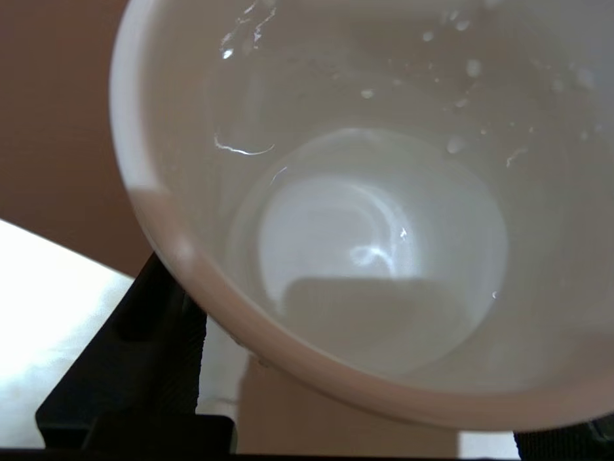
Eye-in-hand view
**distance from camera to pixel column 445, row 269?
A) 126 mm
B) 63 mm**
A)

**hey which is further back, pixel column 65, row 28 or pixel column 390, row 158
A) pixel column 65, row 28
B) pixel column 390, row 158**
A)

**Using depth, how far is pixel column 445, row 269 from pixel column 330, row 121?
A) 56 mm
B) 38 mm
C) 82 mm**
A)

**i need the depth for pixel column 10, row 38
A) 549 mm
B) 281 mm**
B)

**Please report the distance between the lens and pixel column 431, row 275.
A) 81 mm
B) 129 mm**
B)

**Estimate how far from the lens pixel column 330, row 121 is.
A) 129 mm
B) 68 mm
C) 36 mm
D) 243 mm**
A)

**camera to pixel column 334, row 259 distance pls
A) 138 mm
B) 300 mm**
A)

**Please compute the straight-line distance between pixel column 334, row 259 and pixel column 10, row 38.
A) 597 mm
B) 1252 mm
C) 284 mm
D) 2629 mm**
C)

